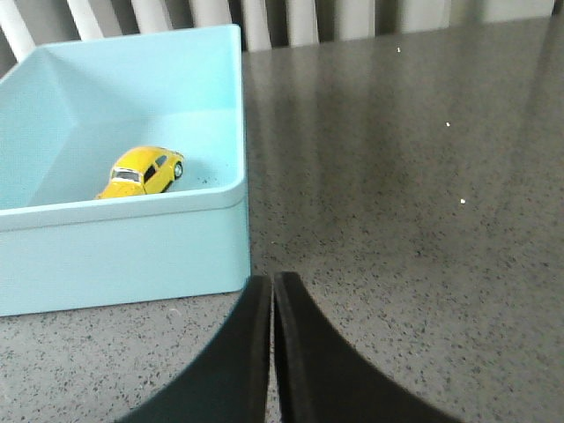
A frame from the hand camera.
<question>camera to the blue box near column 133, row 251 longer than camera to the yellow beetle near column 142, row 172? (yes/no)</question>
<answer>No.</answer>
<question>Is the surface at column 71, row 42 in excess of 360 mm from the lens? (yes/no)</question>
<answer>Yes.</answer>
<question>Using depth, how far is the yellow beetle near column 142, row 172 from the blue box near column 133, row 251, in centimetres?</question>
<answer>12.8 cm.</answer>
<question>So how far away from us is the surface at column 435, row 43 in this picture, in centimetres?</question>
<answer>68.0 cm.</answer>
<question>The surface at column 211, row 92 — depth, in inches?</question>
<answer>21.5 in.</answer>
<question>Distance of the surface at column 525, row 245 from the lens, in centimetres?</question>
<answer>33.9 cm.</answer>
